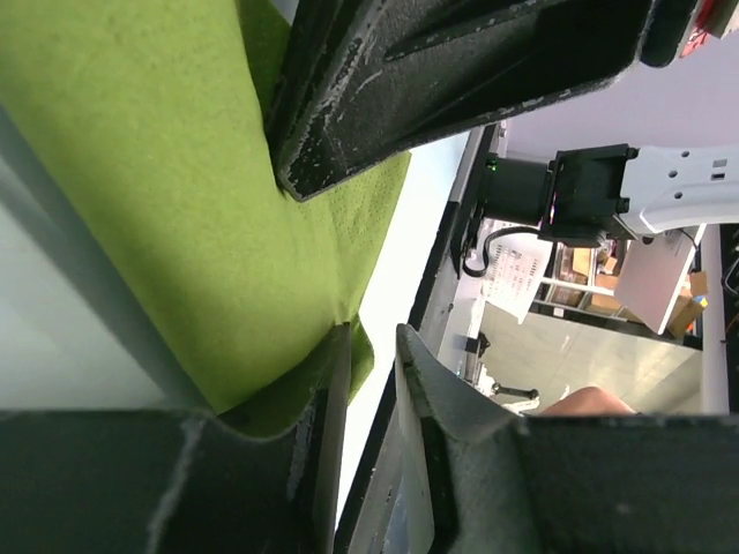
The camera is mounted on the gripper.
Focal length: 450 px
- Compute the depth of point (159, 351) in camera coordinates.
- 8.7 cm
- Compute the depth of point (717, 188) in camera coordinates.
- 32.9 cm
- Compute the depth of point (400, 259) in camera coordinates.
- 25.4 cm
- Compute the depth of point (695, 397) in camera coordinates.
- 417.2 cm
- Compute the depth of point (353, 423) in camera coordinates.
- 23.6 cm
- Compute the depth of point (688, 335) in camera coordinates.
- 409.7 cm
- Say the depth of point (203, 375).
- 9.5 cm
